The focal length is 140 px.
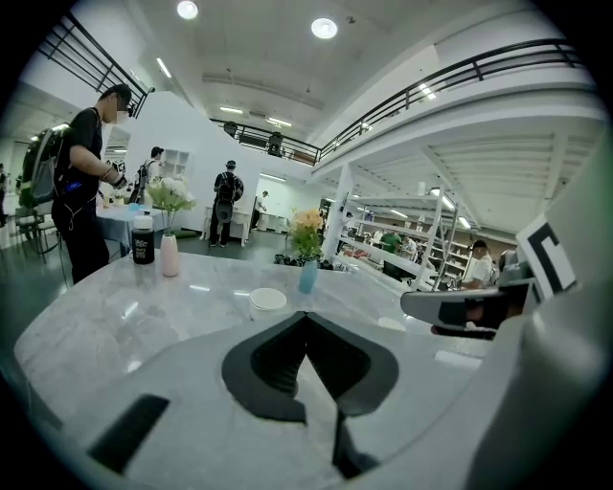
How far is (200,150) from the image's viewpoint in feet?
8.094

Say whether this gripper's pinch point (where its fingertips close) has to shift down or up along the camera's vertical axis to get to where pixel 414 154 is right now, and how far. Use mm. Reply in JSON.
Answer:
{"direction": "up", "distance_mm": 1571}

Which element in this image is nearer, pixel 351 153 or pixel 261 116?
pixel 351 153

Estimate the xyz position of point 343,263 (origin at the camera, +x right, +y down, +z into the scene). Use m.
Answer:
(0.736, 0.447, 2.848)

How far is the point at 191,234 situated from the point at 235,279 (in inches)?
125.75

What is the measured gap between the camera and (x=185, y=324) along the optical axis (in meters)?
0.222

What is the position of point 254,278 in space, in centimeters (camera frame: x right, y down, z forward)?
(-19.5, 13.6, 51.0)

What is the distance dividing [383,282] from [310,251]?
2080 millimetres

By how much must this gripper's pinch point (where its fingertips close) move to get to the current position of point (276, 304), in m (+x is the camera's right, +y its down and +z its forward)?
(-0.066, 0.067, 0.150)

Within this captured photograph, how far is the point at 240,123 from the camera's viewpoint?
12.420 feet

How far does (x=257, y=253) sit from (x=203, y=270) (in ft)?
8.339

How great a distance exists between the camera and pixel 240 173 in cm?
303.0

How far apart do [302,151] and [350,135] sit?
1.841 m

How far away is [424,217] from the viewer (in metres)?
1.418

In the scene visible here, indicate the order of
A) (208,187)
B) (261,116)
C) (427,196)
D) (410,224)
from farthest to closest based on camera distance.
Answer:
(261,116)
(208,187)
(410,224)
(427,196)

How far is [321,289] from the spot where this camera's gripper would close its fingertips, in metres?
0.470

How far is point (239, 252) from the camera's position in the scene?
2.680 m

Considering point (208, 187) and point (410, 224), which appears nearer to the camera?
point (410, 224)

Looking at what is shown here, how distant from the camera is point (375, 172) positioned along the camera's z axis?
3393 mm

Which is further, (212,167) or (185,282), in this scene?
(212,167)

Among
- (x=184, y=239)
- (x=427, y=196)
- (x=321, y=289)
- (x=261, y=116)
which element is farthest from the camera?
(x=261, y=116)

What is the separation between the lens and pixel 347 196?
292.3 cm

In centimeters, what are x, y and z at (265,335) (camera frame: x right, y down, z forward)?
(-2.3, 5.2, 7.0)

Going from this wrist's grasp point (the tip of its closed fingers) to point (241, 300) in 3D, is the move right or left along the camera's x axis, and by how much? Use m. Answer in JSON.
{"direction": "left", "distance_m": 0.188}

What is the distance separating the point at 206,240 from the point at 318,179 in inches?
148.09

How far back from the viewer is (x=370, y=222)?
221.0 cm

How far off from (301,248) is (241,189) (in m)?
3.121
